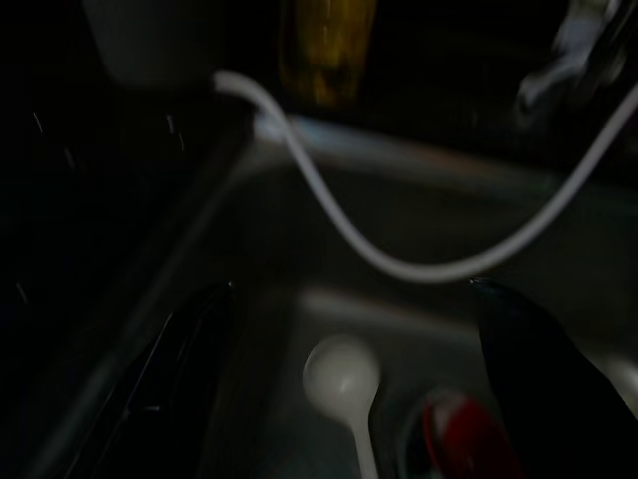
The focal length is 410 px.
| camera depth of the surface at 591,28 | 30.3cm |
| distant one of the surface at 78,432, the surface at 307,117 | The surface at 307,117 |
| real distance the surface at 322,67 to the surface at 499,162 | 18.5cm |
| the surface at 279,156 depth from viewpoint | 35.7cm |
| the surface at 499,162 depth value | 36.2cm |
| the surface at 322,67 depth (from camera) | 37.6cm |
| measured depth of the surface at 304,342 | 43.9cm |
